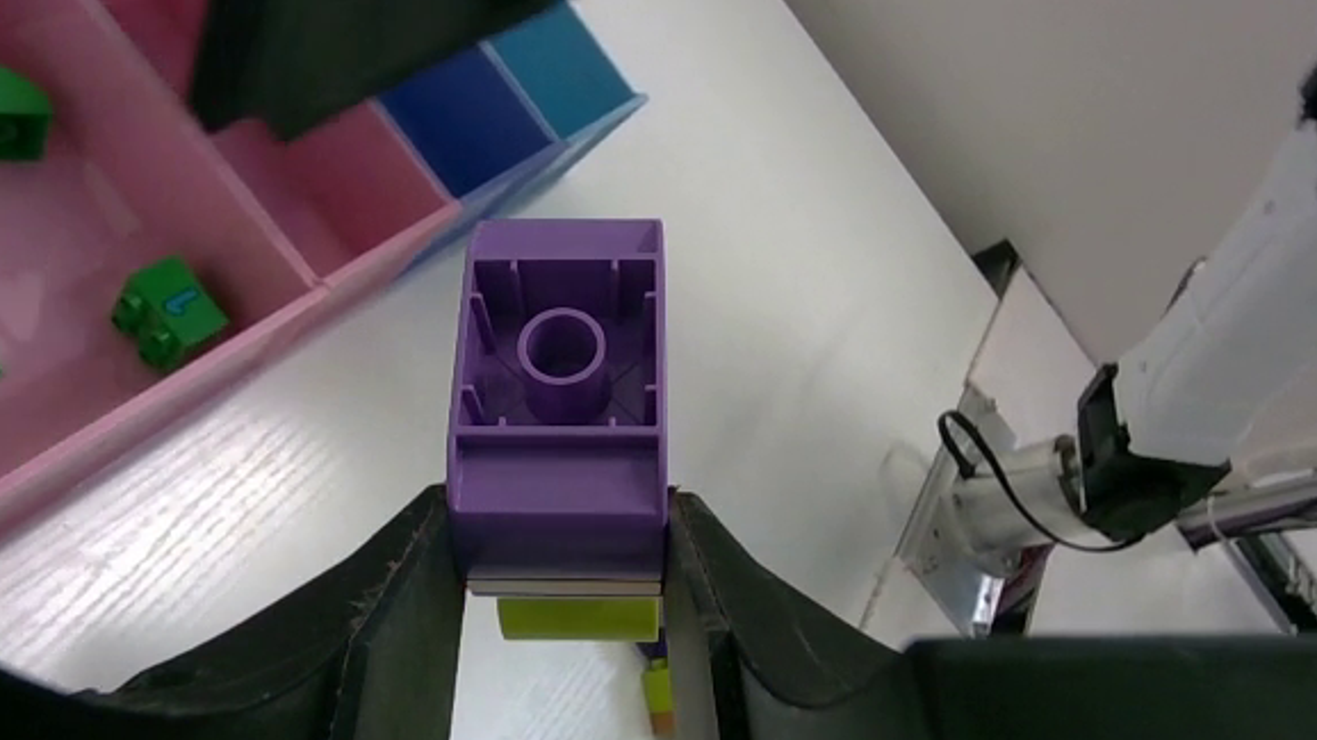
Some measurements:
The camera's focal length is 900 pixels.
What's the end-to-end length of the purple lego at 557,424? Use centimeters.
6.2 cm
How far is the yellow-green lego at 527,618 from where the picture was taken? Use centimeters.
15.2 cm
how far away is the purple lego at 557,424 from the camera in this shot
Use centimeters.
14.4 cm
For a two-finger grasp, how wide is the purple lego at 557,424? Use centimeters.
3.2 cm
